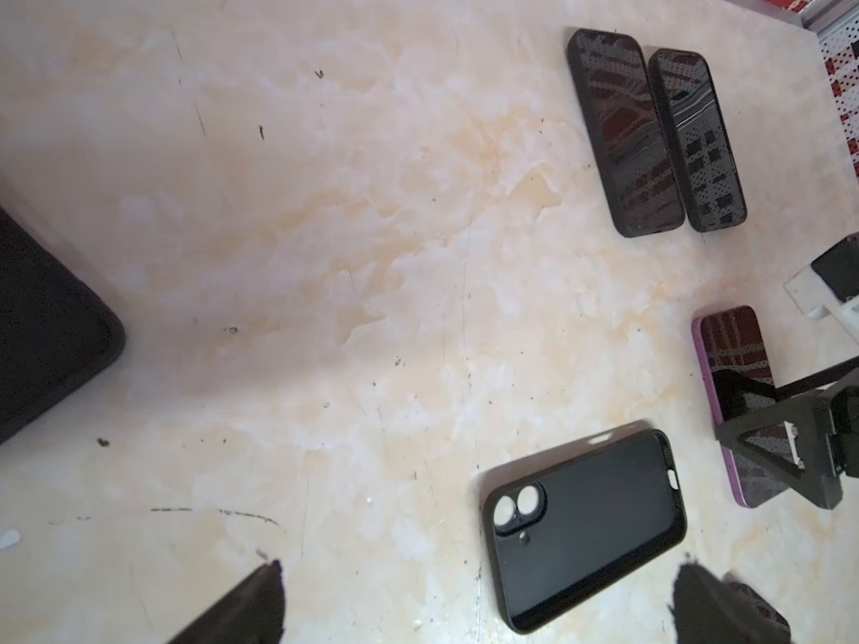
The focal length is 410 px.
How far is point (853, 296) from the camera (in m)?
0.245
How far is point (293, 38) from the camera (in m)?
0.216
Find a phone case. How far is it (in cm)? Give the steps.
Location: (605, 518)
Edges: (559, 464), (607, 585)
Span in pixels = sqrt((607 - 559)**2 + (585 - 464)**2) = 130 px
Physical span ~ 7.6 cm
Distance from the camera = focal length * physical span / span in pixels = 410 * 7.6 / 130 = 24.0 cm
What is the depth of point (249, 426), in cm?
18.3
